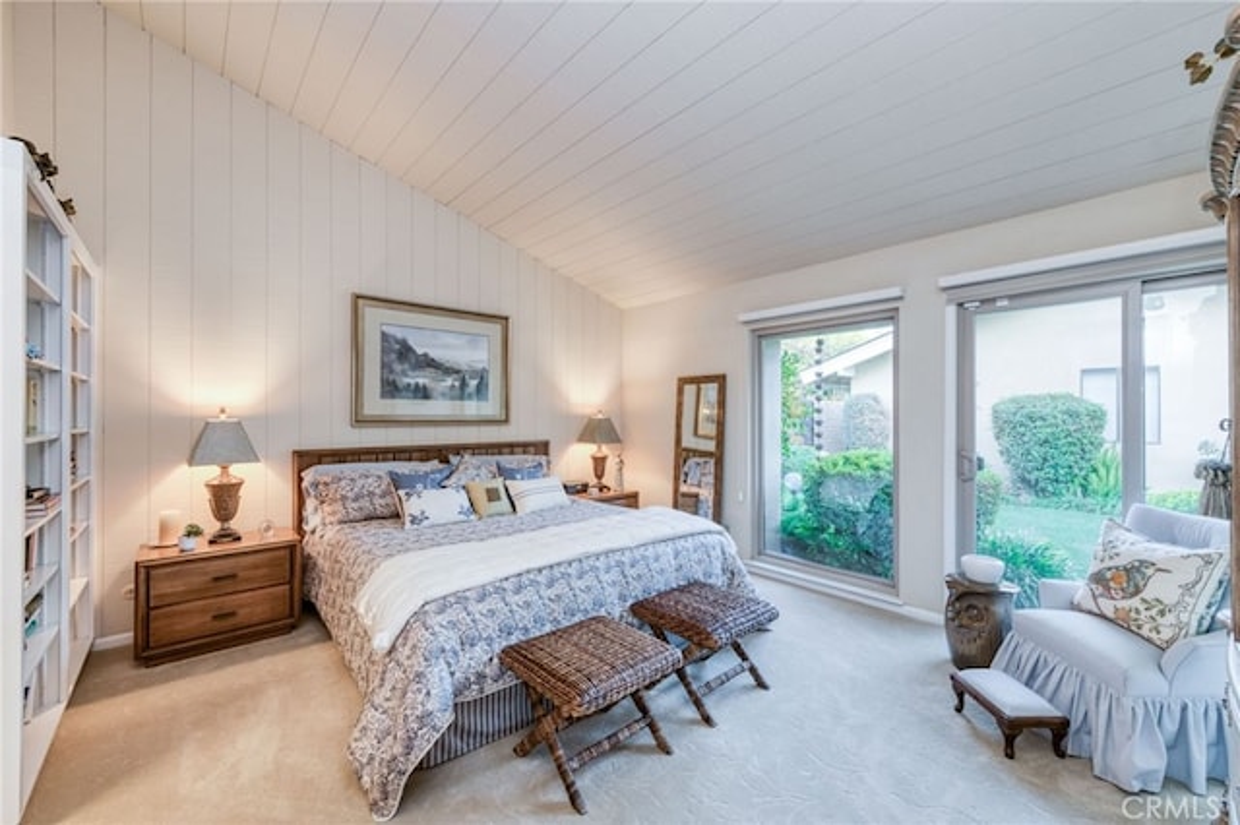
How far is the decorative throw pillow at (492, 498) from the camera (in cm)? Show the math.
Opposite edges: (469, 500), (508, 495)
True size ≈ 26.8 cm
Size in the image = √((508 − 469)² + (500 − 495)²) = 39 px
Focal length ≈ 540 px
Distance from the camera = focal length × true size ÷ size in the image = 540 × 26.8 ÷ 39 = 371.1 cm
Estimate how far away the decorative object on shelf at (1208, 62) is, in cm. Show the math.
Opposite edges: (1190, 85), (1239, 45)
True size ≈ 11.5 cm
Size in the image = √((1239 − 1190)² + (85 − 45)²) = 63 px
Distance from the camera = focal length × true size ÷ size in the image = 540 × 11.5 ÷ 63 = 98.6 cm
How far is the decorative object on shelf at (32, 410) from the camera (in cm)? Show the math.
Opposite edges: (32, 377), (31, 435)
True size ≈ 24.5 cm
Size in the image = √((32 − 31)² + (435 − 377)²) = 58 px
Distance from the camera = focal length × true size ÷ size in the image = 540 × 24.5 ÷ 58 = 228.1 cm
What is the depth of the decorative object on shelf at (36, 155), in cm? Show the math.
Opposite edges: (13, 135), (50, 180)
True size ≈ 21.0 cm
Size in the image = √((50 − 13)² + (180 − 135)²) = 58 px
Distance from the camera = focal length × true size ÷ size in the image = 540 × 21.0 ÷ 58 = 195.5 cm
